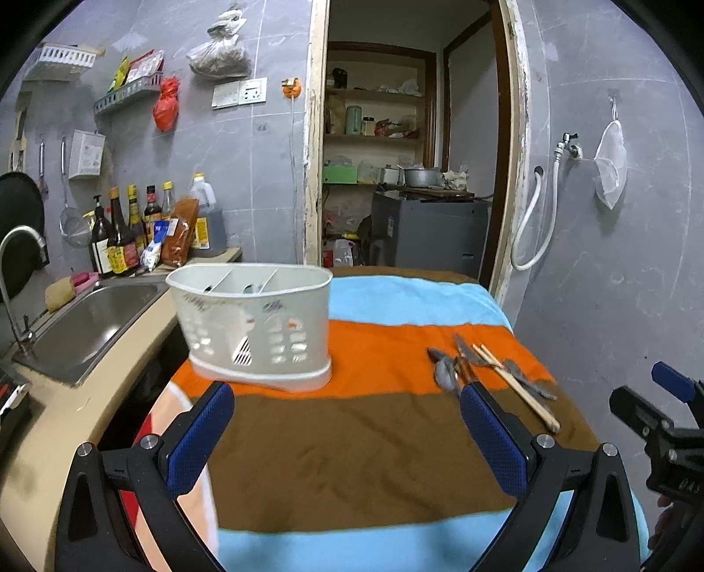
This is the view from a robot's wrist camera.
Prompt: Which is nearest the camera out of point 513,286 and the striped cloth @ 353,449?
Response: striped cloth @ 353,449

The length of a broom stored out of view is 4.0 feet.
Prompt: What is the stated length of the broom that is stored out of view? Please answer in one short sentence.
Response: The stated length of the broom is 4.0 feet.

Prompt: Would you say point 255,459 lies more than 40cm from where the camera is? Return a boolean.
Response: False

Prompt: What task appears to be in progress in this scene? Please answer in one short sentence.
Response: The task appears to be placing utensils from the table into a white plastic holder.

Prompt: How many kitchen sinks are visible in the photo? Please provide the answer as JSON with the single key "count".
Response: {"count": 1}

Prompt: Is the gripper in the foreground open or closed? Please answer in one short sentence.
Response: The gripper is open.

